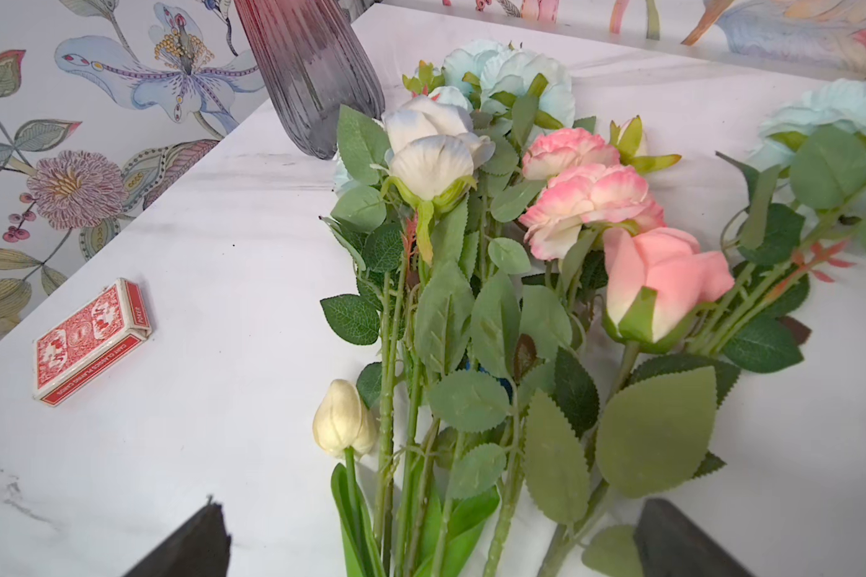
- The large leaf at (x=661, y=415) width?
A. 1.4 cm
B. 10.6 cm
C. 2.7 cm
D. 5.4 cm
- D. 5.4 cm
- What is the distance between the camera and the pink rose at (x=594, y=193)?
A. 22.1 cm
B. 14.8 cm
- A. 22.1 cm
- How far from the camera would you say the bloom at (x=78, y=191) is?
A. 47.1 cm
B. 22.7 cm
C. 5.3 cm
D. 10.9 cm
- A. 47.1 cm
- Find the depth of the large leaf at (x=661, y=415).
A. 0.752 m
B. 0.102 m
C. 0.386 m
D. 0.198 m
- D. 0.198 m
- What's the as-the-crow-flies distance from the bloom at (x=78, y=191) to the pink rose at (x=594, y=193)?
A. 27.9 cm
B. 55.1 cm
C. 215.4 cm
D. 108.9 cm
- B. 55.1 cm
